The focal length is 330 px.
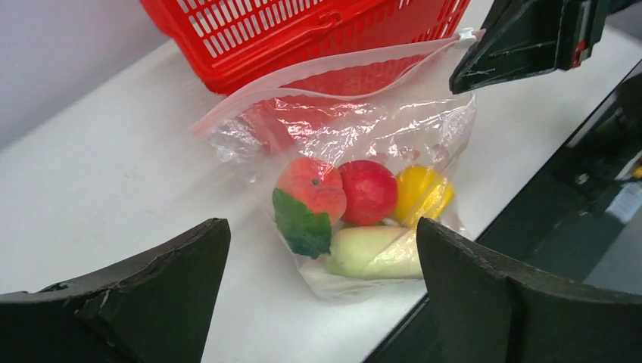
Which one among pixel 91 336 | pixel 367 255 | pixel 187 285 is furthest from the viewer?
pixel 367 255

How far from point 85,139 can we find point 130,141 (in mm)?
94

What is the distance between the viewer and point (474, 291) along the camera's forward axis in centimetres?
9.1

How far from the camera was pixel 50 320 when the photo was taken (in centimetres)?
5.3

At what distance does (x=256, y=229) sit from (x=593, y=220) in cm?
50.4

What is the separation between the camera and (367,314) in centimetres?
44.8

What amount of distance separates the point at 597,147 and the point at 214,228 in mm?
604

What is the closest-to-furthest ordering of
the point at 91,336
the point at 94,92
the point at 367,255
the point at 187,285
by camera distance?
the point at 91,336
the point at 187,285
the point at 367,255
the point at 94,92

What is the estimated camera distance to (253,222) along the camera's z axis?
514 millimetres

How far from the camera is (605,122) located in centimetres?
48.3

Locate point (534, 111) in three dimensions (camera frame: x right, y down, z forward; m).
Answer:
(0.353, -0.125, 0.548)

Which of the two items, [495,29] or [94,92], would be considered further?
[94,92]

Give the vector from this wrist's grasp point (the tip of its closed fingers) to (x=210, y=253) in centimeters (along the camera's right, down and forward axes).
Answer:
(-4.3, 0.8, -2.2)

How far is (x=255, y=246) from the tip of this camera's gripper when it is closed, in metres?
0.372

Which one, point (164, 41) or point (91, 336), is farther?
point (164, 41)

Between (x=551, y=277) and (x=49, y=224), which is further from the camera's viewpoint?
(x=49, y=224)

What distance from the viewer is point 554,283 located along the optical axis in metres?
0.075

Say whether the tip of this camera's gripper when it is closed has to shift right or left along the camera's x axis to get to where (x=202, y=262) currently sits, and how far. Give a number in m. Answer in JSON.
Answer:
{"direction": "left", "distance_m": 0.043}

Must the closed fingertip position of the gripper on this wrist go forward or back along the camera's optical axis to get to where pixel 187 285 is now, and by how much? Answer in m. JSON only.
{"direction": "back", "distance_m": 0.043}

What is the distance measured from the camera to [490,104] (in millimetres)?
560

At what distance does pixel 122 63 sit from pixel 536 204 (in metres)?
0.810

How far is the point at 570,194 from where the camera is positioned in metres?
0.496

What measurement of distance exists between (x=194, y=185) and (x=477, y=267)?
528 mm

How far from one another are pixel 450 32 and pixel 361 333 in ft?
1.616

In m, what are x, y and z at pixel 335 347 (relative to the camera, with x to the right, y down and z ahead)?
(0.013, 0.216, 0.436)

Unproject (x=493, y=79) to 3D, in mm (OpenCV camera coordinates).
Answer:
(141, -89, 273)

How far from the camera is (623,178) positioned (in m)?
0.491
